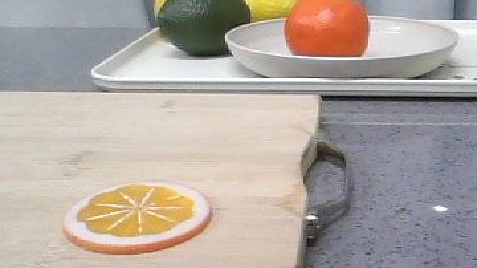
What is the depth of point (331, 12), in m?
0.514
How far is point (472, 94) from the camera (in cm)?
47.5
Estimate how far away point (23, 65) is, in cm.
79.3
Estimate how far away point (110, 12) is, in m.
0.748
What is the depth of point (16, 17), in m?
0.758
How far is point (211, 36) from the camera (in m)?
0.578
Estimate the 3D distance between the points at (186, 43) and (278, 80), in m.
0.145
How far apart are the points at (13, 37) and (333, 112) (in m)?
0.488
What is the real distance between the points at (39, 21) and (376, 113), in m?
0.494
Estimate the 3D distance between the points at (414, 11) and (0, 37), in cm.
48.5
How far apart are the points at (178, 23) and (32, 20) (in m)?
0.300
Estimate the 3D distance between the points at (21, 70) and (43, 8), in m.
0.085
